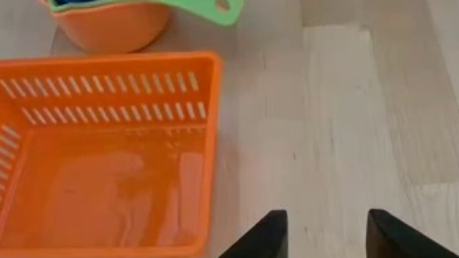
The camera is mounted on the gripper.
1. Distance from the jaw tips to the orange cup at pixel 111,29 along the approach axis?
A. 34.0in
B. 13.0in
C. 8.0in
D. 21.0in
C
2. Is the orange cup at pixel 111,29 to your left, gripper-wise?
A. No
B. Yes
B
